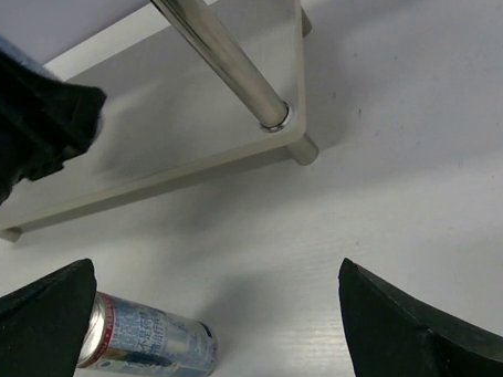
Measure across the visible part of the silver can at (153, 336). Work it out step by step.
True size ≈ 4.7 cm
Opposite edges: (143, 374), (160, 311)
Size in the image = √((160 - 143)² + (374 - 311)²) = 65 px
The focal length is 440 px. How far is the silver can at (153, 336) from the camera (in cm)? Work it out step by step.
Distance = focal length × true size / size in the image = 440 × 4.7 / 65 = 31.8 cm
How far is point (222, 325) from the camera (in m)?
0.387
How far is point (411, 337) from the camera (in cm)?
8.3
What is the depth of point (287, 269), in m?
0.372
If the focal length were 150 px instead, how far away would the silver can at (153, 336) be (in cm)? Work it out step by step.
Distance = focal length × true size / size in the image = 150 × 4.7 / 65 = 10.8 cm
